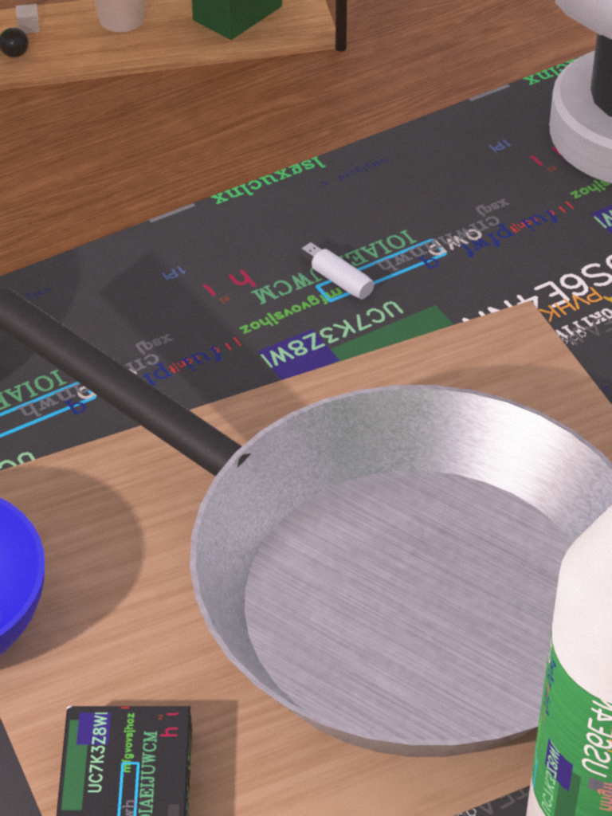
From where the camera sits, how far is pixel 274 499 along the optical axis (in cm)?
111.7

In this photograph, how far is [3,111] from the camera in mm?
2671

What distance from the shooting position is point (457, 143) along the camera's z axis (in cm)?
135.5

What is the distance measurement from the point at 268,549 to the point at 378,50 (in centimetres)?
175.0

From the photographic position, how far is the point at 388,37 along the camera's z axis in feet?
9.12

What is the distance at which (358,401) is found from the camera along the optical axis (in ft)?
3.71

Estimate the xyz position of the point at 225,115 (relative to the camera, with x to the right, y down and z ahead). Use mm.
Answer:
(-104, -381, 2664)

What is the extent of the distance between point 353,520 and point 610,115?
361 millimetres

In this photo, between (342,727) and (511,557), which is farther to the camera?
(511,557)

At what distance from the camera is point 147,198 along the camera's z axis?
2549mm

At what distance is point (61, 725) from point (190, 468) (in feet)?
0.60

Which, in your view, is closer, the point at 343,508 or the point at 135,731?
the point at 135,731

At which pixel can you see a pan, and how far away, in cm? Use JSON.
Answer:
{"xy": [374, 547], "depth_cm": 110.7}

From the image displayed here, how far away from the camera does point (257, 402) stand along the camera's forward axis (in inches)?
46.81

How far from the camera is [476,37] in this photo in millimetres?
2782

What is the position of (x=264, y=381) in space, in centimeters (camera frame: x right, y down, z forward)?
(-2.4, -1.6, 120.2)

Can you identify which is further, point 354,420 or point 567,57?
point 567,57

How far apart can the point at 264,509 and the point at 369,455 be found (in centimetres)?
7.1
